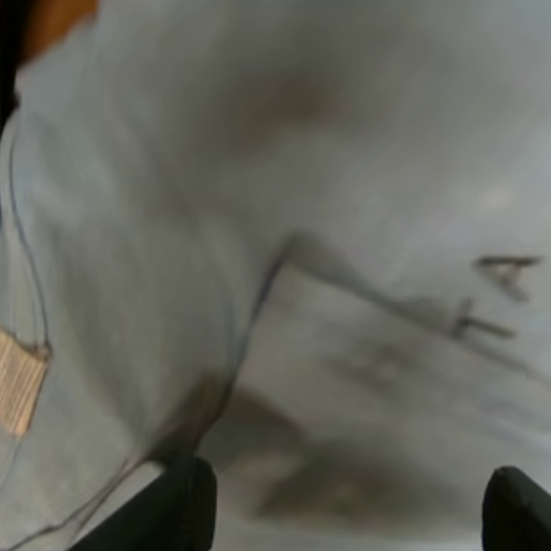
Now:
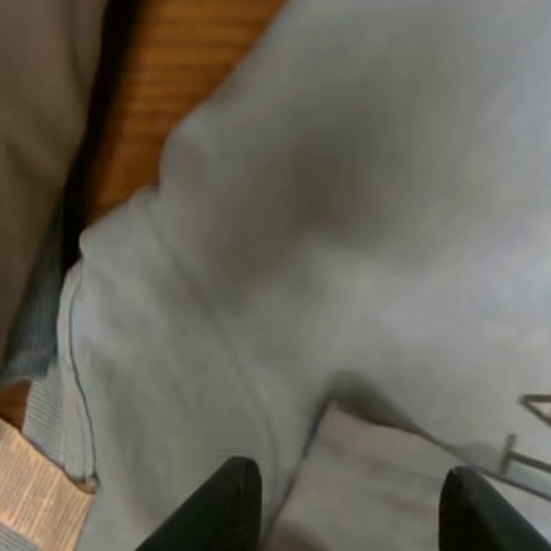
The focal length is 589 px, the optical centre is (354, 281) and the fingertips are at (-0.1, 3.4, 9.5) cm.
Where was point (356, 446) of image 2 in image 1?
[308, 305]
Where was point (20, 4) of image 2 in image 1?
out of view
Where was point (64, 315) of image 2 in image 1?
[4, 167]
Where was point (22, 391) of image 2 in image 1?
out of view
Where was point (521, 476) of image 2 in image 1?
[476, 339]
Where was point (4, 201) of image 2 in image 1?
out of view
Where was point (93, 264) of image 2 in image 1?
[32, 111]
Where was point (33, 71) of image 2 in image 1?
out of view
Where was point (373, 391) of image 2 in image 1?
[328, 251]
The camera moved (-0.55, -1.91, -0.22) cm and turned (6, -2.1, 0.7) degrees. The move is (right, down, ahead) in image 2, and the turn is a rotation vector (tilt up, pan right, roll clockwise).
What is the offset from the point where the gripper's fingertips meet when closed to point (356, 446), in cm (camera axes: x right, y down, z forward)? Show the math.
Same point in image 1: (308, 305)
Lens distortion: small
Corrected for the turn = (308, 305) rotated by (-6, 2.1, -0.7) degrees = (330, 368)
Shift in y = 368 - 446 = -78 px
Pixels from centre = 368 - 281 = 87 px
Depth = (focal length × move down - pixels from centre × move ahead) / shift = (589 × (-1.91) - 87 × (-0.22)) / (-78) = (-1124.99 - (-19.14)) / (-78) = -1105.85 / (-78) = 14.2 cm
Right of the camera = (x - centre x) × depth / focal length = (356 - 354) × 14.2 / 589 = 0.0 cm
Down from the camera = (y - centre y) × depth / focal length = (446 - 281) × 14.2 / 589 = 4.0 cm
From the fingertips = (right, down, depth) - fingertips = (0.0, 4.0, 14.2) - (-0.1, 3.4, 9.5) = (0.1, 0.6, 4.7) cm
Between the fingers? no
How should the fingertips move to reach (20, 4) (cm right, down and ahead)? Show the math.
Same point in image 1: out of view, so can't triangulate
Depth by eye ≈ 9.8 cm
Right of the camera = (x - centre x) × depth / focal length = (20 - 354) × 9.8 / 589 = -5.6 cm
Down from the camera = (y - centre y) × depth / focal length = (4 - 281) × 9.8 / 589 = -4.6 cm
From the fingertips = (right, down, depth) - fingertips = (-5.6, -4.6, 9.8) - (-0.1, 3.4, 9.5) = (-5.5, -8.0, 0.3) cm
Between the fingers? no
